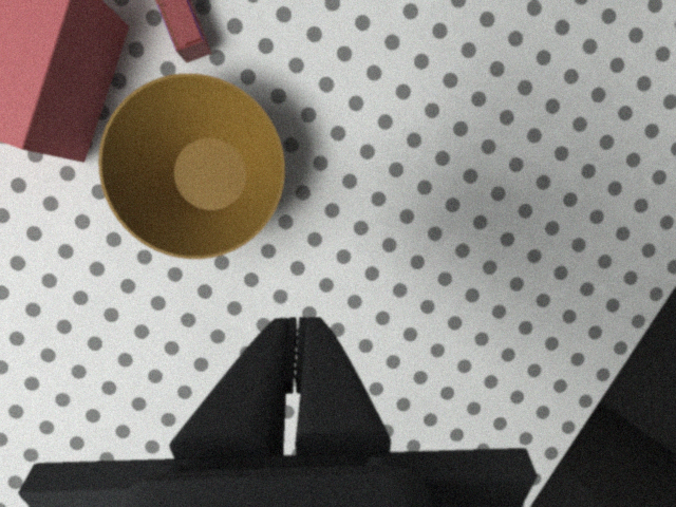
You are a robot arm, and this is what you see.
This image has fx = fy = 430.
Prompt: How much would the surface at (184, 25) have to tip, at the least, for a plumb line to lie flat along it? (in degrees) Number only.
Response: 90

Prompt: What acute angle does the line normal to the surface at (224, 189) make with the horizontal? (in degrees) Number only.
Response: 90

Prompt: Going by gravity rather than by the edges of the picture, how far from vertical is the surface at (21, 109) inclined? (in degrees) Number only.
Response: 90

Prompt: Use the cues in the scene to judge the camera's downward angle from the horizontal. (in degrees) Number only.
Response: 84

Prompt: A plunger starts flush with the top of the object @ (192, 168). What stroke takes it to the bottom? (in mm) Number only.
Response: 38

